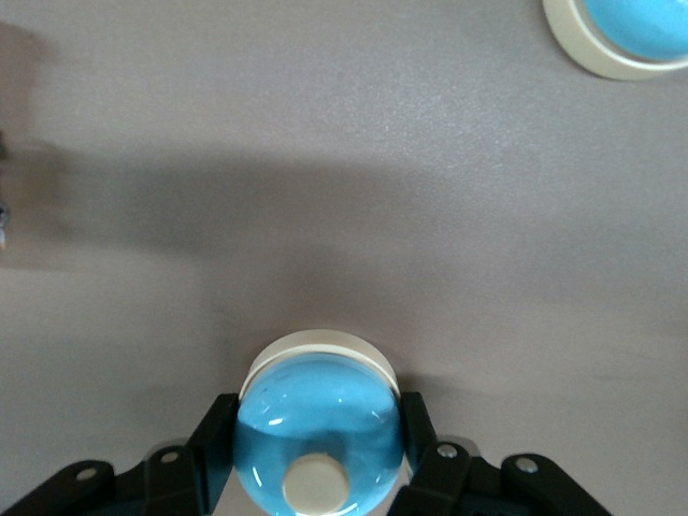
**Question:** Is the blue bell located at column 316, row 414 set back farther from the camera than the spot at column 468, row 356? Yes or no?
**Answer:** no

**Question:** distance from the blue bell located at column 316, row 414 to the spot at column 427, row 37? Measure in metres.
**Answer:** 0.122 m

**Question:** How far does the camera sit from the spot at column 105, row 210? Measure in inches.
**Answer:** 5.6 in

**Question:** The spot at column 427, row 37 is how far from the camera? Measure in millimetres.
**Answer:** 131 mm

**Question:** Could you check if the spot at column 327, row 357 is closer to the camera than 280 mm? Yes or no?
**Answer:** yes

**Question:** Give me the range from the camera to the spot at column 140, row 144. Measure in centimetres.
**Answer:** 13.7 cm

